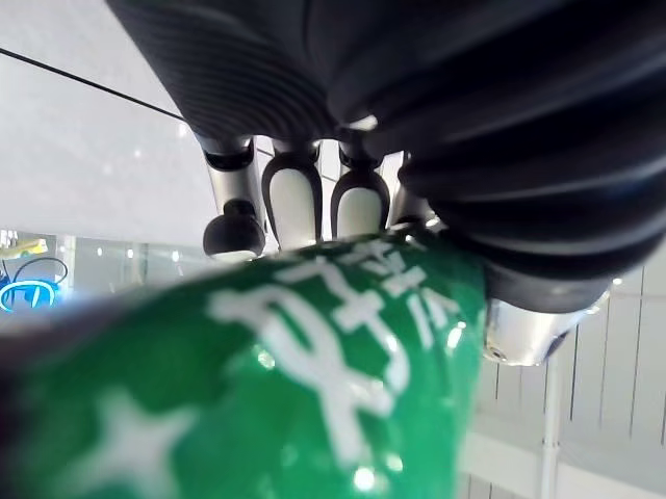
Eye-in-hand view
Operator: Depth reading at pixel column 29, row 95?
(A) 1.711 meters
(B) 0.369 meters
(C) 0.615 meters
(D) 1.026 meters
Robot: (B)
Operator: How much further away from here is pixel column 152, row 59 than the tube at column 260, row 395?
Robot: 0.020 meters.
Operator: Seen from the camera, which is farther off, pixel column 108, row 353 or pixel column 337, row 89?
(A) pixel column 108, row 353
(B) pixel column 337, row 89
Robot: (B)
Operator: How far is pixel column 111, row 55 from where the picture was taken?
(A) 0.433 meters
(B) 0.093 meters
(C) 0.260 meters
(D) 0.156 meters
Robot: (A)
